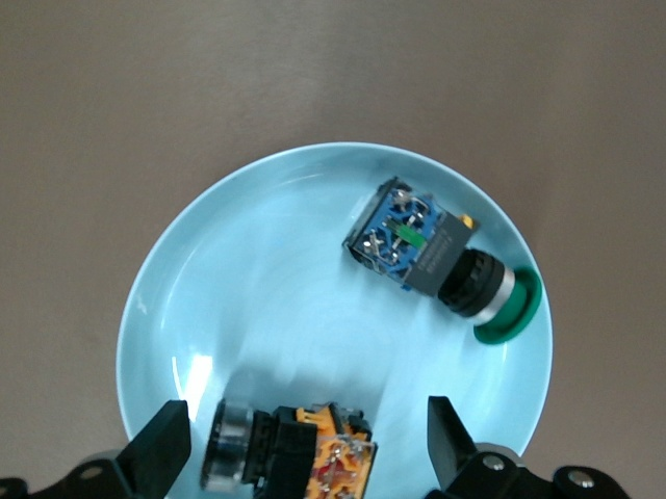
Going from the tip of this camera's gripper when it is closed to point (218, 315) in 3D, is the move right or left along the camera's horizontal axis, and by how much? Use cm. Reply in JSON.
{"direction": "left", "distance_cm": 4.1}

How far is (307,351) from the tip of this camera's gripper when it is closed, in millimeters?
26

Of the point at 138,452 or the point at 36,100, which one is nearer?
the point at 138,452

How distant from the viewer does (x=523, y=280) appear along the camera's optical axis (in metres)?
0.17

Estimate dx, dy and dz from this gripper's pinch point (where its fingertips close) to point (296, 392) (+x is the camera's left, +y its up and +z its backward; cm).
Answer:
(0.8, -0.1, -1.9)

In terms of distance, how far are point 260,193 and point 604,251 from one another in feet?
0.56

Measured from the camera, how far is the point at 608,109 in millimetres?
193

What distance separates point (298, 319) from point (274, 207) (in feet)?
0.17

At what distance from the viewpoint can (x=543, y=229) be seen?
0.19m

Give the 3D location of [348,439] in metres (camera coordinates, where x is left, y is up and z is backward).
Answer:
(-0.005, -0.074, -0.159)

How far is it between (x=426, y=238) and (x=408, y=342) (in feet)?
0.19

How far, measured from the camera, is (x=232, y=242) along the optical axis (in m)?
0.17

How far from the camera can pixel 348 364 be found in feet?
0.61

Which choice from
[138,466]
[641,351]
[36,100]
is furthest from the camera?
[641,351]

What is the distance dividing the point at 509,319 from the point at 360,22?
0.465 feet

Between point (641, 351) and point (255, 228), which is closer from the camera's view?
point (255, 228)

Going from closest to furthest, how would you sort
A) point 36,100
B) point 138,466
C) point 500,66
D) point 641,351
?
point 138,466 → point 36,100 → point 500,66 → point 641,351

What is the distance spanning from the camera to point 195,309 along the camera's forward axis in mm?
173

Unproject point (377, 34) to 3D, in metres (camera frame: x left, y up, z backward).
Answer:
(-0.018, 0.096, -0.176)

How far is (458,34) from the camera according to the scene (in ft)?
0.59

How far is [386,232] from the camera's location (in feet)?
0.51

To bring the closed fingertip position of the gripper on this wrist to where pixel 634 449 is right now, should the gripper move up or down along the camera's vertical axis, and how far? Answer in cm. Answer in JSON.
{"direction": "down", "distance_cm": 4.2}

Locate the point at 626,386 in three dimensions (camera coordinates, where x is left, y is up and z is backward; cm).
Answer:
(-15.2, -6.9, -20.9)

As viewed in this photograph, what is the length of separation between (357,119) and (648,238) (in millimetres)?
160

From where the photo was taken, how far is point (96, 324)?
0.17 metres
